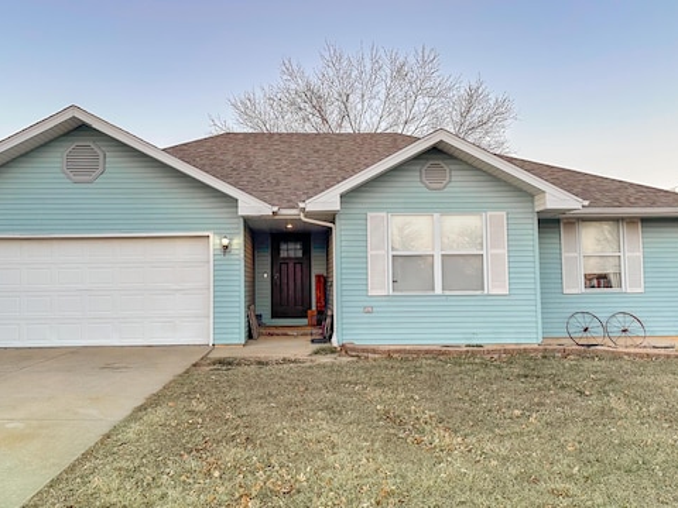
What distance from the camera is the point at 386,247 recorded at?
8669 mm

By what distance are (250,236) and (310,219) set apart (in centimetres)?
232

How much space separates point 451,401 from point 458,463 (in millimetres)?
1776

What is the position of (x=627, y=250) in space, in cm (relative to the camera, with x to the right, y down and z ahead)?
(570, -7, 974)

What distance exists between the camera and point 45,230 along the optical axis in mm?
8746

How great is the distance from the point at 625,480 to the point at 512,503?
2.91 ft

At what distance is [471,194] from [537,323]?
104 inches

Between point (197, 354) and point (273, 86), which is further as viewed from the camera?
point (273, 86)

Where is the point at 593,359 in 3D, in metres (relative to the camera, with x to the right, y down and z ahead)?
(4.00, 1.66, 7.72)

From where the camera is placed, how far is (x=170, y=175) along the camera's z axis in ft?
29.3

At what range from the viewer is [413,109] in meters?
22.0

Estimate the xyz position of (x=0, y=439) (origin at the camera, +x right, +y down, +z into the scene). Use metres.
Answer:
(-2.72, 1.49, 3.68)

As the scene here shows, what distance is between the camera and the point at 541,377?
631cm

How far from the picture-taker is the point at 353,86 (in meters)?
21.8

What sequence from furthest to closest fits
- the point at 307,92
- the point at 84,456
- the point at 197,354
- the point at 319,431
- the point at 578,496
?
the point at 307,92, the point at 197,354, the point at 319,431, the point at 84,456, the point at 578,496

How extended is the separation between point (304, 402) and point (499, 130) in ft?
66.4

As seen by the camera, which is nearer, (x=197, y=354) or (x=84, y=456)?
(x=84, y=456)

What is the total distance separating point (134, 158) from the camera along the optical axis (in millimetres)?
8862

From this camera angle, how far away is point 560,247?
970cm

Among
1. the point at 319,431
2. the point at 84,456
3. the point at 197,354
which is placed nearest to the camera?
the point at 84,456

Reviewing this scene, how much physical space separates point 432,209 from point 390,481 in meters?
6.38

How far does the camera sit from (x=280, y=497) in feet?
8.94

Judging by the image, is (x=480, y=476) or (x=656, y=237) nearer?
(x=480, y=476)
